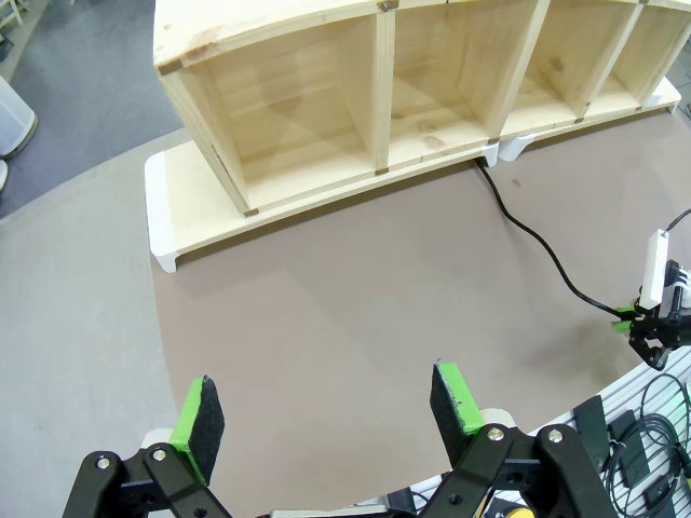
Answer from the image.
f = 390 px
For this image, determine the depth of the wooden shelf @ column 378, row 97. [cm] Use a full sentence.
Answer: The wooden shelf @ column 378, row 97 lies at roughly 40.8 centimetres from the camera.
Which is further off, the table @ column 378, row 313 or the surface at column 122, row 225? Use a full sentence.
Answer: Between the table @ column 378, row 313 and the surface at column 122, row 225, the one lying at greater depth is the surface at column 122, row 225.
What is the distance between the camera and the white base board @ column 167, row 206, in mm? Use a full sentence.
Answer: The estimated depth of the white base board @ column 167, row 206 from the camera is 552 millimetres.
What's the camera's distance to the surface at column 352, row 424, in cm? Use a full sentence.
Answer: From where the picture was taken, the surface at column 352, row 424 is about 48.2 centimetres away.
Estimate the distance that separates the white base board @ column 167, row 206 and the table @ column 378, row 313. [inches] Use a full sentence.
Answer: The segment joining the white base board @ column 167, row 206 and the table @ column 378, row 313 has a length of 13.9 inches.
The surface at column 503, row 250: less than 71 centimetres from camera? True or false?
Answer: true
